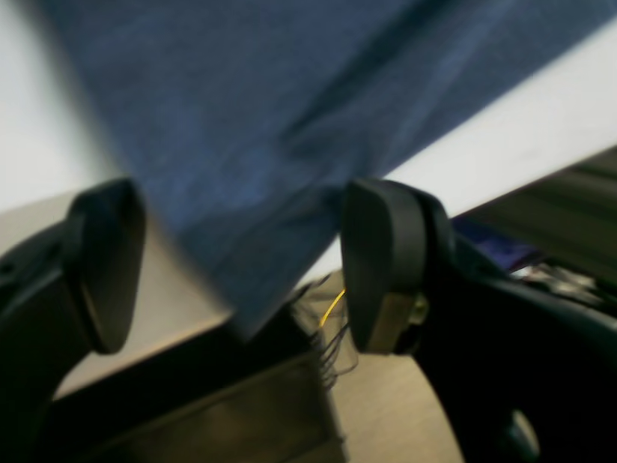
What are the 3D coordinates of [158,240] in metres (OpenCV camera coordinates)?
(-0.043, 0.003, 0.111)

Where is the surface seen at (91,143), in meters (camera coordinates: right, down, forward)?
(-0.059, -0.024, 0.105)

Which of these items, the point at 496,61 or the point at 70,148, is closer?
the point at 70,148

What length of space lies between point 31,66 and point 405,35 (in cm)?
10.8

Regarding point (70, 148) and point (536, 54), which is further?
point (536, 54)

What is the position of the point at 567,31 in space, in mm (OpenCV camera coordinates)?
(92, -72, 158)

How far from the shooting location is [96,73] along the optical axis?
0.330ft

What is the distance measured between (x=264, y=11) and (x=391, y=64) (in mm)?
41

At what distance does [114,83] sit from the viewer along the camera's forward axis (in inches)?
3.95

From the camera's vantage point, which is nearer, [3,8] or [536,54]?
[3,8]

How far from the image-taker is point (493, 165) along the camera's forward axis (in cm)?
16.9

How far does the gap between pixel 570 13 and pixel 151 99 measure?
15.0 centimetres

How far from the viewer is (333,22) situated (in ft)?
0.40

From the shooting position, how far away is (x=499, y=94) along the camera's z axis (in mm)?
158

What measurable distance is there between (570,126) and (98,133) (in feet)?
0.57

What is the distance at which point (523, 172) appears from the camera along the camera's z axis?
17.4cm

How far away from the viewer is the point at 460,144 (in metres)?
0.16

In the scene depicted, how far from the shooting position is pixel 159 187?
105 millimetres

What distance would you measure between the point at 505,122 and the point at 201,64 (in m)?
0.12

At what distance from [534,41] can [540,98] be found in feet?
0.07

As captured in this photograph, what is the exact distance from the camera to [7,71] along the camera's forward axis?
94mm
